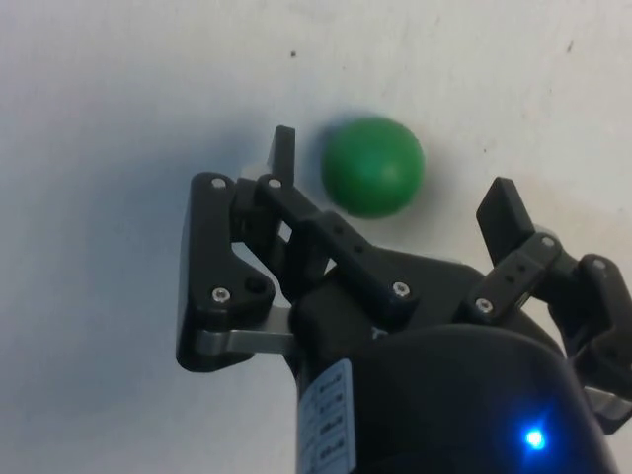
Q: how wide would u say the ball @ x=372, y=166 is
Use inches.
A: Close to 1.7 in.
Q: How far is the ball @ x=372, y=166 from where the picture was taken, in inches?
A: Depth: 9.4 in.
